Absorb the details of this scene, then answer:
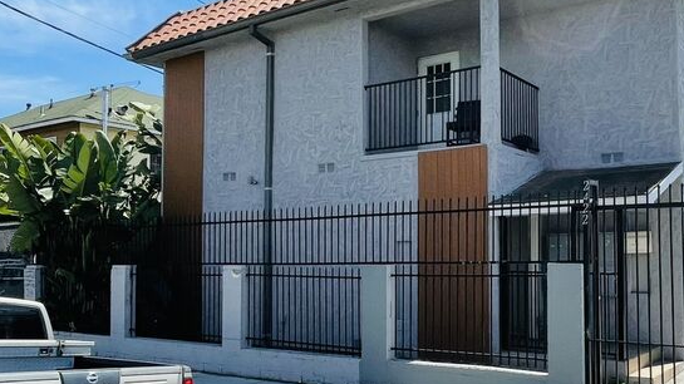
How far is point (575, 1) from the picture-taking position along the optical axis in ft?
38.0

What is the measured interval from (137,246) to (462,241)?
6.84m

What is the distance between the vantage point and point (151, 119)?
63.2ft

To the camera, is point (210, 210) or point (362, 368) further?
point (210, 210)

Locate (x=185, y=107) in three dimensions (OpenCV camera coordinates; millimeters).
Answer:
(-3036, -1720, 15914)

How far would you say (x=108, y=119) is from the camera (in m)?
27.7

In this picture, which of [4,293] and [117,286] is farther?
[4,293]

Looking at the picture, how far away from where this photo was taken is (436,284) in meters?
10.4

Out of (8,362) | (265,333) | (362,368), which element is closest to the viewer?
(8,362)

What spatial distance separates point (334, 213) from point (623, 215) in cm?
580

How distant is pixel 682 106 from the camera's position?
10.4 m

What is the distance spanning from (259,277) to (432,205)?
3.54 m

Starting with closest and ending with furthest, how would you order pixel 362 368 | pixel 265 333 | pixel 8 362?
pixel 8 362 < pixel 362 368 < pixel 265 333

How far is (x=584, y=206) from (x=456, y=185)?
3.27 m

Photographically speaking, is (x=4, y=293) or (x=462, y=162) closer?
(x=462, y=162)

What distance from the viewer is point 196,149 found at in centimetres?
1555

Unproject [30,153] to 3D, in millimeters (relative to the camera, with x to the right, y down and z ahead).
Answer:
(-5533, -680, 14949)

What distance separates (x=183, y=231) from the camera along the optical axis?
49.6 feet

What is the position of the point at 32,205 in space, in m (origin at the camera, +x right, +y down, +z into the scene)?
(-5.35, 0.26, 14.47)

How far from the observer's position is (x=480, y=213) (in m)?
10.3

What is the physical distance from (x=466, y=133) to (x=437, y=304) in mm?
2755

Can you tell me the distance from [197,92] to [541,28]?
725cm

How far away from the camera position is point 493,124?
1057cm
